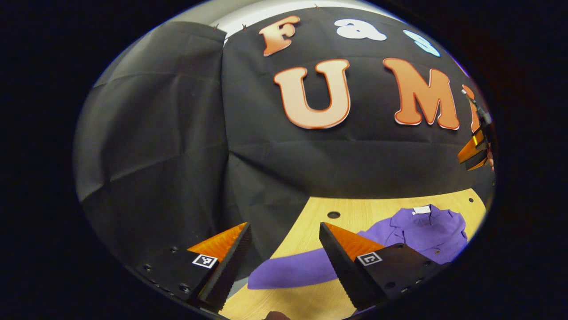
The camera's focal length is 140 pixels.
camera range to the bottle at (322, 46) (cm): Not found.
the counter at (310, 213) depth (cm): 59.9
